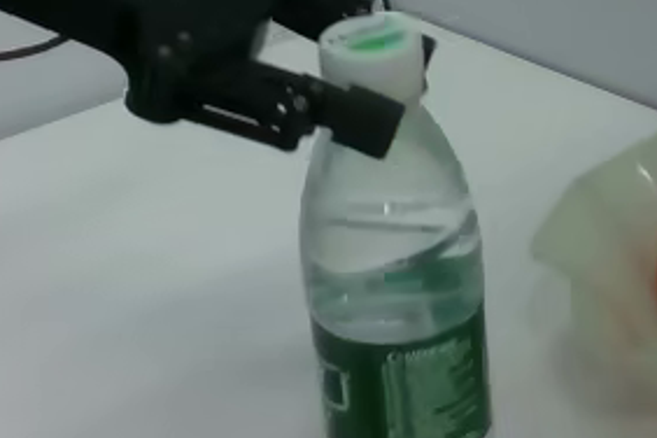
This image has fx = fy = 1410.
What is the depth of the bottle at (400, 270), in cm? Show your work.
Physical size ≈ 6.0 cm
Edges: (306, 281), (480, 261)
Size in pixels = √((480 - 306)² + (281 - 261)²) = 175 px
Depth = focal length · physical size / size in pixels = 1410 · 6.0 / 175 = 48.3 cm
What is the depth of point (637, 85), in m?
0.800
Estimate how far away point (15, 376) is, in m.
0.645
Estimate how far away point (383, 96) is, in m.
0.442
